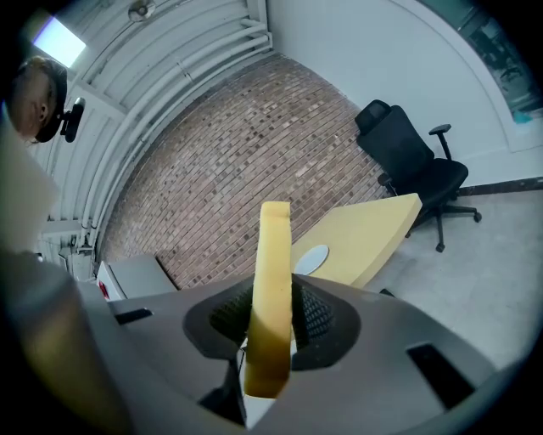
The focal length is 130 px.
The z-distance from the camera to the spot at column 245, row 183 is 1072 mm.
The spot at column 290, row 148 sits 1051 mm from the camera.
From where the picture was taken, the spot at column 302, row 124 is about 1044 mm away.
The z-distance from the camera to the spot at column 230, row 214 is 1082 mm.
